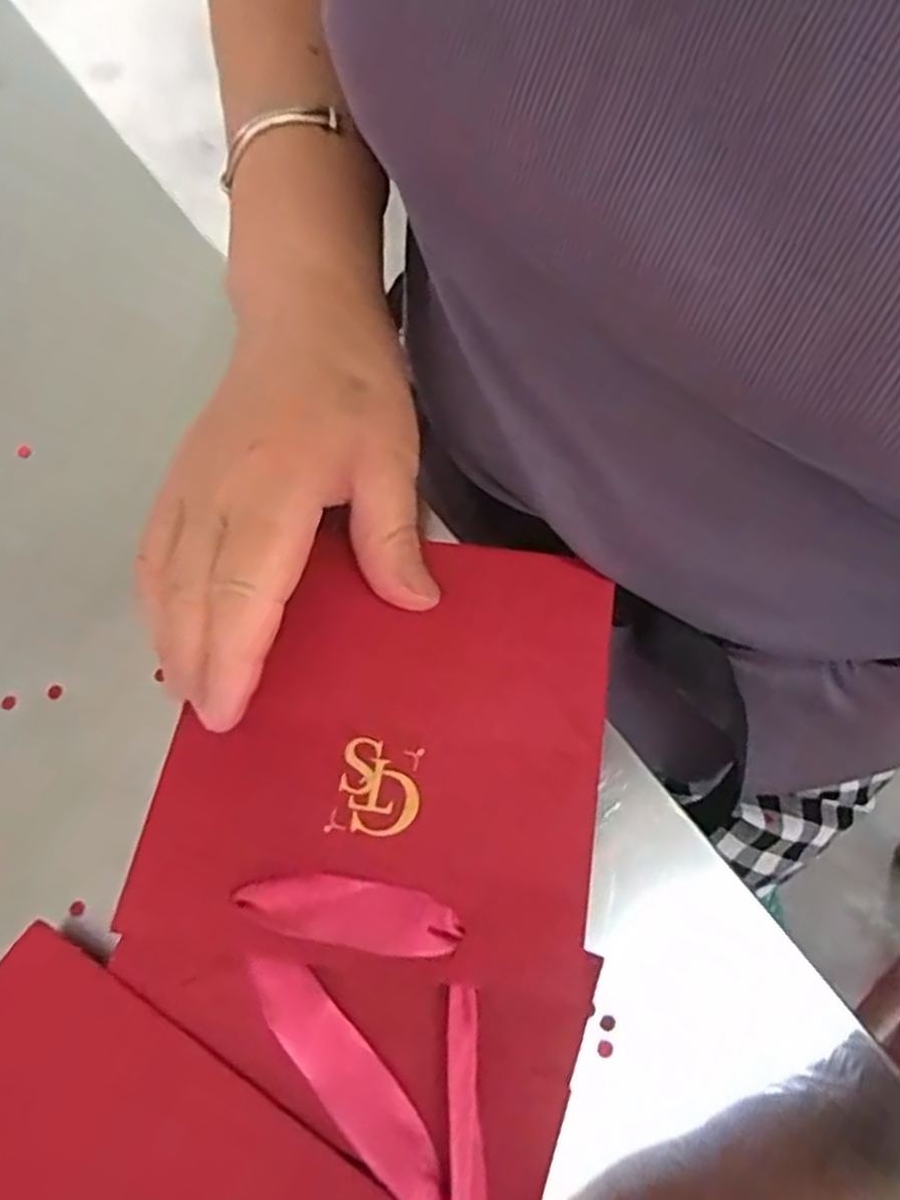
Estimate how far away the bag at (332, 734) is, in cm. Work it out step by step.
Opposite edges: (153, 797), (593, 842)
Physical size: about 14.4 cm
Size in pixels = sqrt((593 - 153)^2 + (842 - 797)^2) = 442 px
Focal length: about 760 px
Distance from the camera = focal length * physical size / size in pixels = 760 * 14.4 / 442 = 24.8 cm
